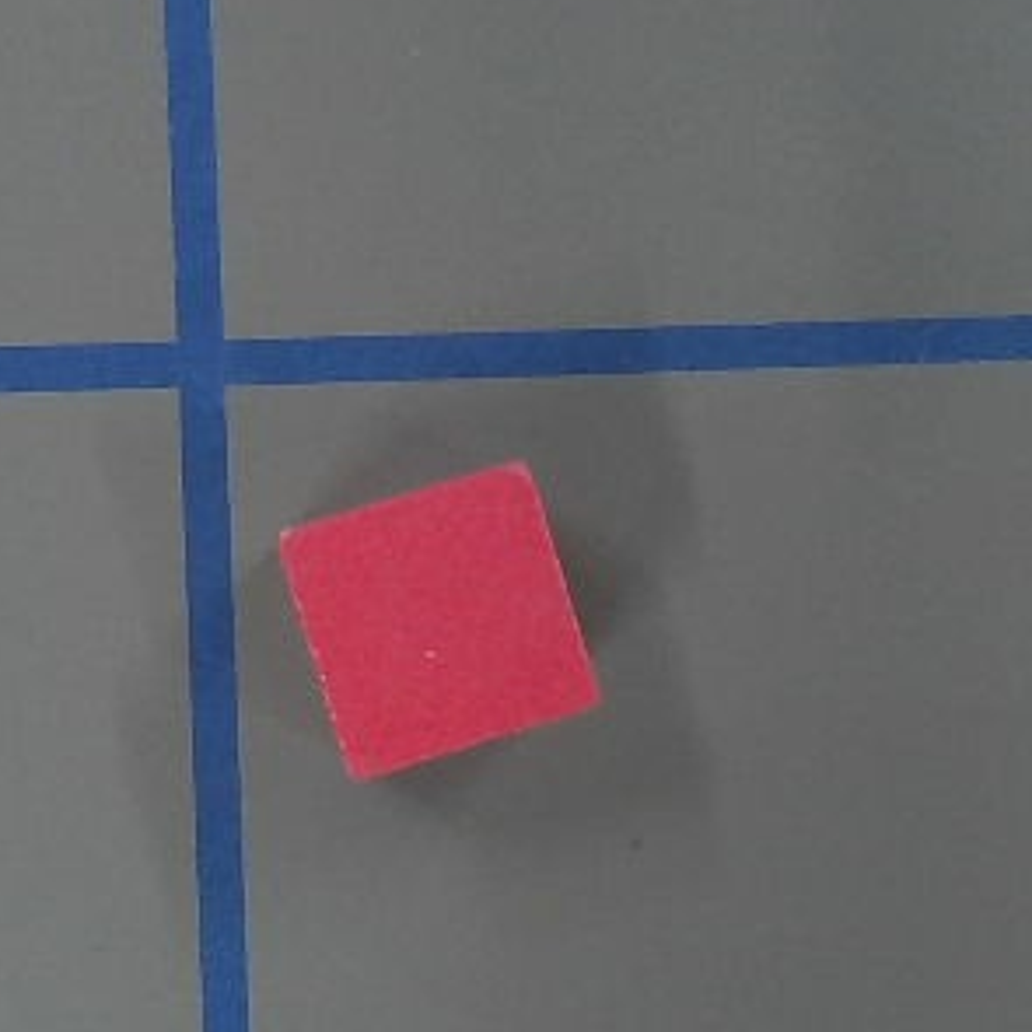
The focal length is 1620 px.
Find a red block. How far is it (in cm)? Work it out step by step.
Pixel: (435, 596)
Edge pixels: (315, 657), (563, 582)
Span in pixels = sqrt((563 - 315)**2 + (657 - 582)**2) = 259 px
True span ~ 4.8 cm
Depth = focal length * true span / span in pixels = 1620 * 4.8 / 259 = 30.0 cm
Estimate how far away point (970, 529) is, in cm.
35.9
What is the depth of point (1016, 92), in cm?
35.7
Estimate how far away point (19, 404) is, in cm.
34.6
